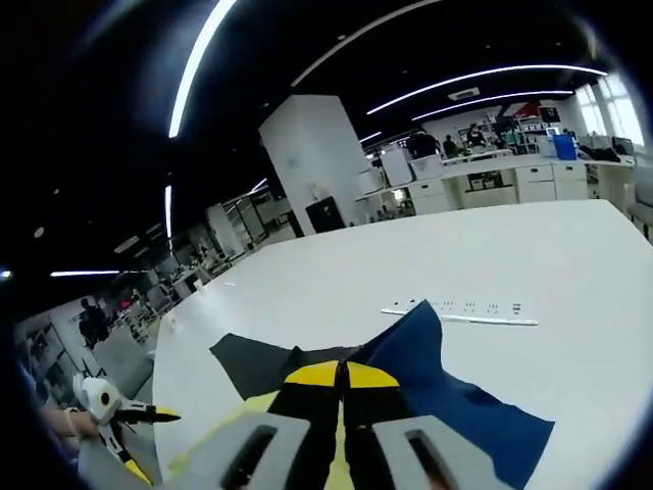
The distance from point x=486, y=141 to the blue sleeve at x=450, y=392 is 588 cm.
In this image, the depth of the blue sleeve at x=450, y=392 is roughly 18 cm.
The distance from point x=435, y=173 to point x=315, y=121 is 176 cm.
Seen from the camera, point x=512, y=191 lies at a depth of 283 cm.
